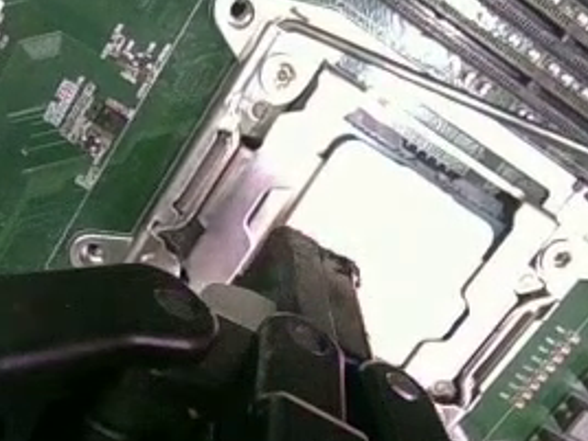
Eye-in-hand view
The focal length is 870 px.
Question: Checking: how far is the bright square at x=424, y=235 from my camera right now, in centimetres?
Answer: 17.8 cm.

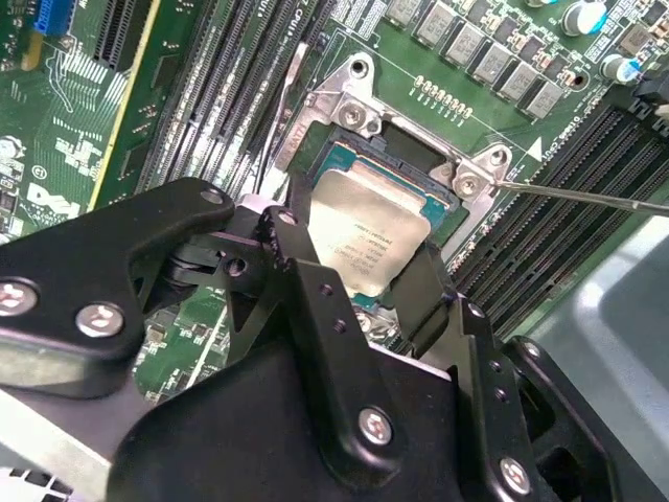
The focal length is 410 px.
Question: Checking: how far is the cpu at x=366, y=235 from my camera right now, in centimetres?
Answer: 14.4 cm.

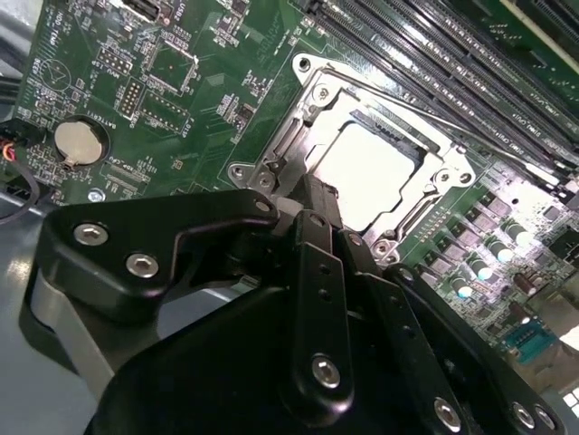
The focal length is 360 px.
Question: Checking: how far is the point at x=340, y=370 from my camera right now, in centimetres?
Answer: 6.5 cm.

